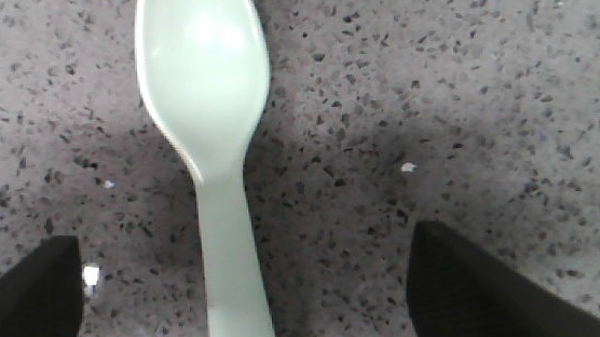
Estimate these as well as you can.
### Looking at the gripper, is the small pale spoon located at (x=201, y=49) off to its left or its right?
left

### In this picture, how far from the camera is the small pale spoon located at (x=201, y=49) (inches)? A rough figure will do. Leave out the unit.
5

